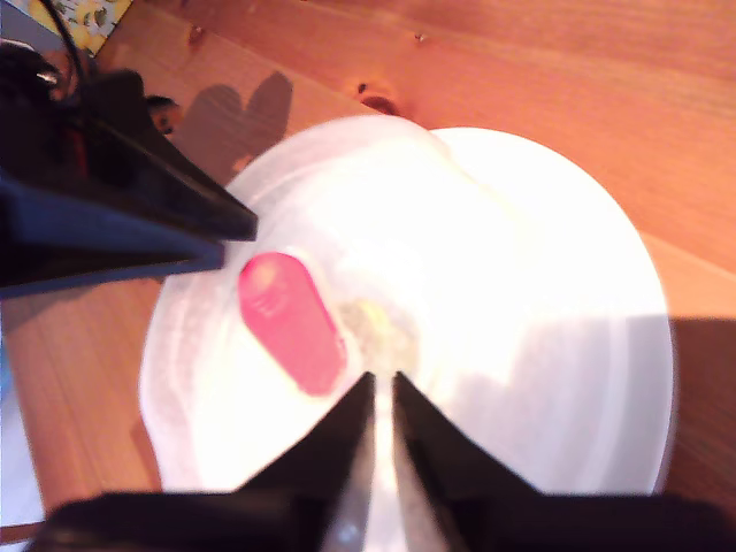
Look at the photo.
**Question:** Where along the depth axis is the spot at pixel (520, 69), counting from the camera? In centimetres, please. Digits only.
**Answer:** 24.0

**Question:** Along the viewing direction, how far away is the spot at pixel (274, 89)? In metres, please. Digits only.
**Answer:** 0.354

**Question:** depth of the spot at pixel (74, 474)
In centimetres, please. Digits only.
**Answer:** 33.0

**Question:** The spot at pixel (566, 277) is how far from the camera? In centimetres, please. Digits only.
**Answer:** 18.0

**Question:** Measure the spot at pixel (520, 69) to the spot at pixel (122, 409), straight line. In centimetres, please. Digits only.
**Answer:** 29.6

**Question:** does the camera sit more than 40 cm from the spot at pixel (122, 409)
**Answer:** nope

